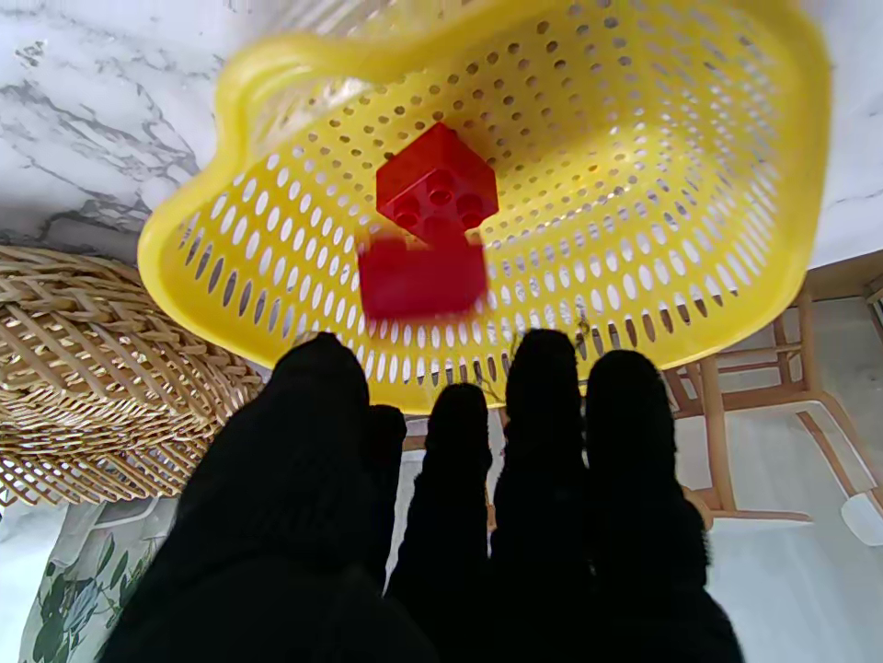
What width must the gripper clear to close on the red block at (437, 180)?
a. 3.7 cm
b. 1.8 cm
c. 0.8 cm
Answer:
a
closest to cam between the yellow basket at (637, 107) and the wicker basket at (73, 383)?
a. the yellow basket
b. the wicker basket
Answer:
a
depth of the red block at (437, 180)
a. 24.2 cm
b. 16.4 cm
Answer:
b
